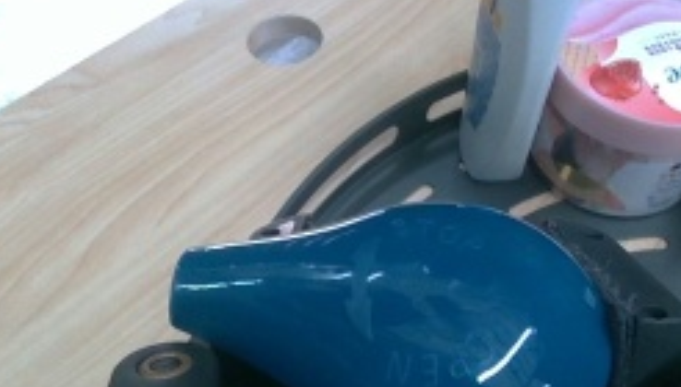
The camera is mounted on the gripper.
Which is at less depth: the surface at (x=247, y=147) or the surface at (x=109, y=352)?
The surface at (x=109, y=352)

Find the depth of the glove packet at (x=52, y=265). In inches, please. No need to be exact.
This image doesn't seem to have a glove packet in it.

